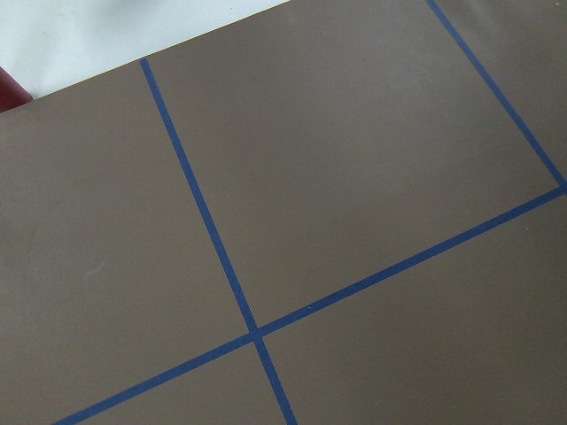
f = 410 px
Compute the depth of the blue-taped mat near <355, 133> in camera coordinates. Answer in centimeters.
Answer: 51.8
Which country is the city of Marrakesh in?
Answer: Marrakesh is in Morocco.
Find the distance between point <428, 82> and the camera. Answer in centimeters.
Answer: 53.5
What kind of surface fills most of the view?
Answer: A flat, plain brownish-gray surface
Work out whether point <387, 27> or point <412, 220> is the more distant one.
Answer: point <387, 27>
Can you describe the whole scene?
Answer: The photo looks down at a flat surface divided into sections, with nothing resting on its open middle. A white area runs along the top left, and part of a red object shows at the left edge.
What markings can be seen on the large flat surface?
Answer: Straight blue lines cross it to form a grid.
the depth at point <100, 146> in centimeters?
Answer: 52.6
